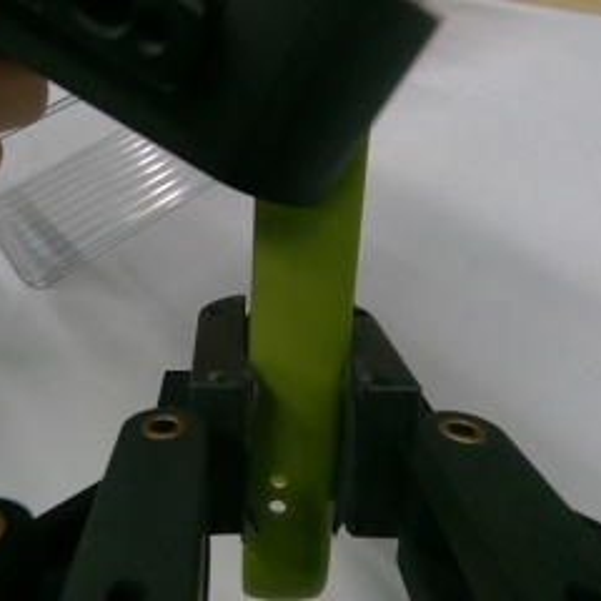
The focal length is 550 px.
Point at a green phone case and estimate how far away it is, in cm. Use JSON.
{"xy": [304, 376], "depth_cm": 8.1}
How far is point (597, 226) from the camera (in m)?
0.216
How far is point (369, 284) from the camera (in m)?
0.218
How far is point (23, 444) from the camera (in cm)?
19.7
